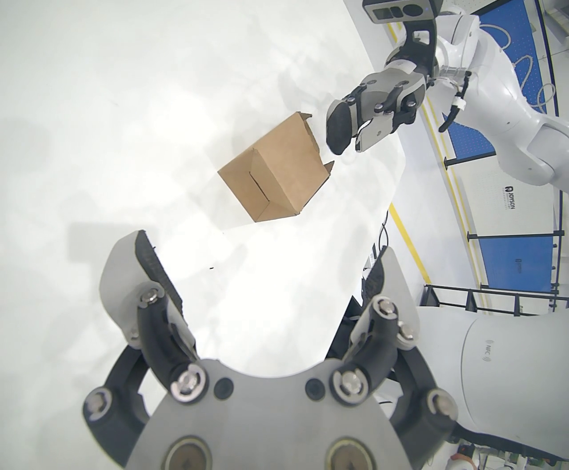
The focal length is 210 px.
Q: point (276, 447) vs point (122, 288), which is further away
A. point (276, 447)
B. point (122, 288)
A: B
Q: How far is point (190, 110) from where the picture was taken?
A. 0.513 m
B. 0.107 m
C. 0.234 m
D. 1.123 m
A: C
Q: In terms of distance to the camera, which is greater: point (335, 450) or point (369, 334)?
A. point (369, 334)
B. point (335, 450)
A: A
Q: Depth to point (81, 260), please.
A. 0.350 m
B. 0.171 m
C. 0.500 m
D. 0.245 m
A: B
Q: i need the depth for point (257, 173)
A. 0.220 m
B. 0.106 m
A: A
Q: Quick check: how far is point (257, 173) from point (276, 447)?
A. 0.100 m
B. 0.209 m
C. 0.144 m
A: B
